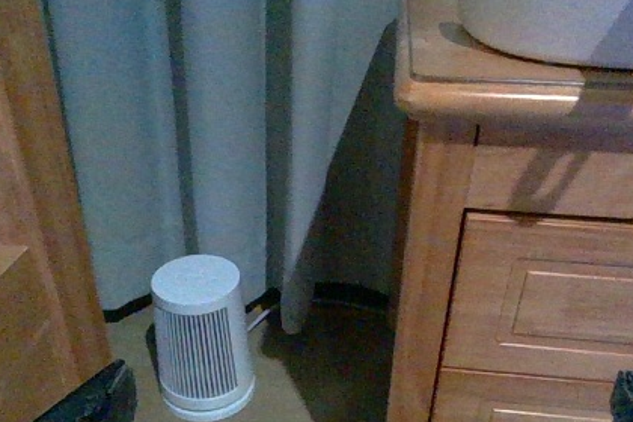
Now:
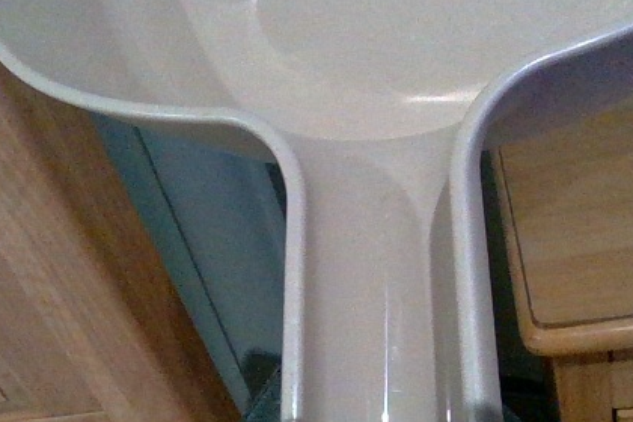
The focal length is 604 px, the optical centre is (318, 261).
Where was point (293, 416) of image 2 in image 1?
moved
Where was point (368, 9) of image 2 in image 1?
out of view
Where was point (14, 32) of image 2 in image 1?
out of view
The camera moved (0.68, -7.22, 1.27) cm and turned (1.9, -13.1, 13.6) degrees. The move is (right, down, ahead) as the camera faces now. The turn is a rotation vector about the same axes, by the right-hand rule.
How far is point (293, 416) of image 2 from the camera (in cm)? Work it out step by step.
In image 1: it moved, so can't triangulate
Depth by eye ≈ 7.9 cm
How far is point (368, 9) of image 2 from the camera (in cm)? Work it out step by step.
In image 1: out of view, so can't triangulate
Depth by eye ≈ 18.2 cm
